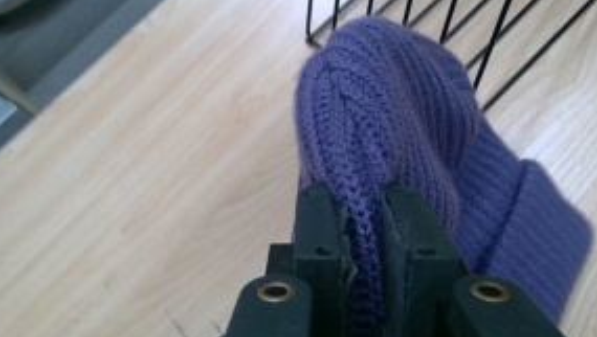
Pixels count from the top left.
| depth of the point at [70, 281] | 34.8 cm. |
| camera depth of the point at [365, 302] | 9.2 cm. |
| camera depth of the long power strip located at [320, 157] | No long power strip visible. |
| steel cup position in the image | Not visible. |
